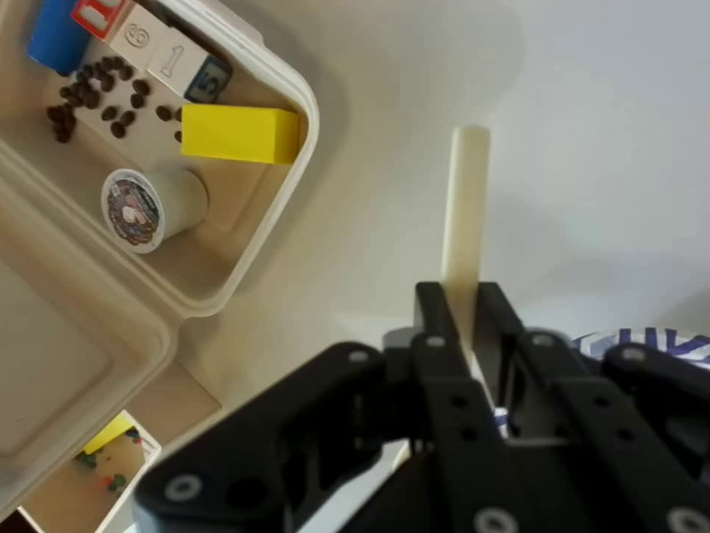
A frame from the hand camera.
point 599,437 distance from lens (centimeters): 8.8
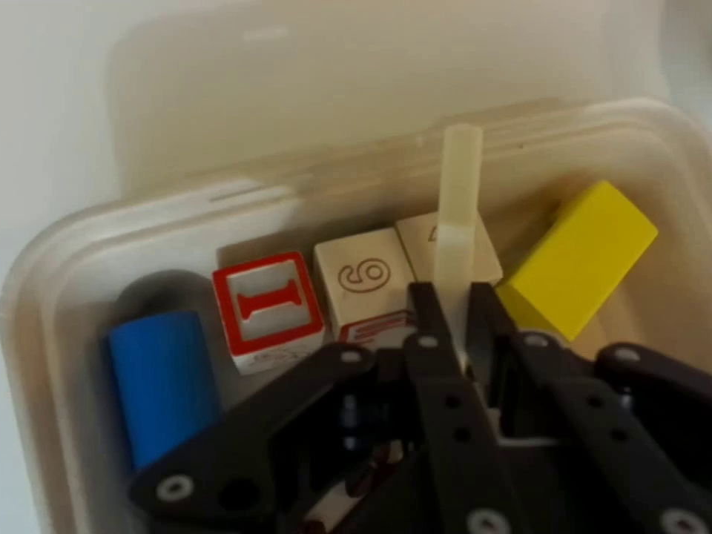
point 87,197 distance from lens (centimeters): 20.6
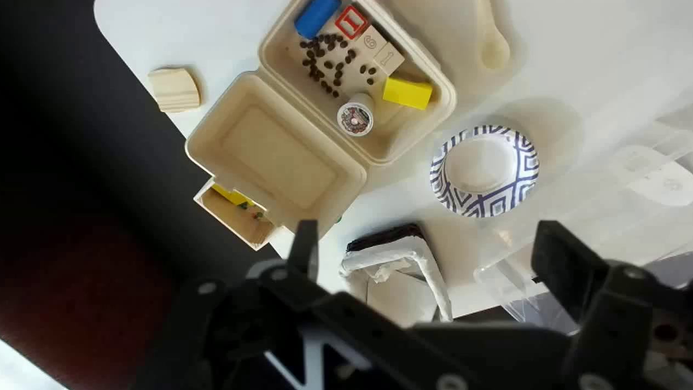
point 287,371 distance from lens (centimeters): 11.0
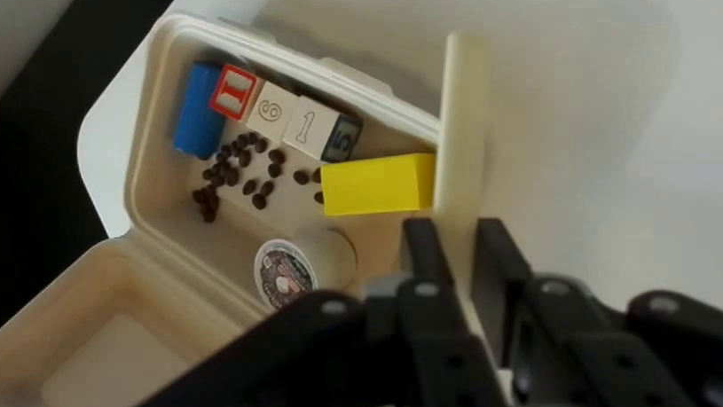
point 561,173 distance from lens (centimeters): 33.9
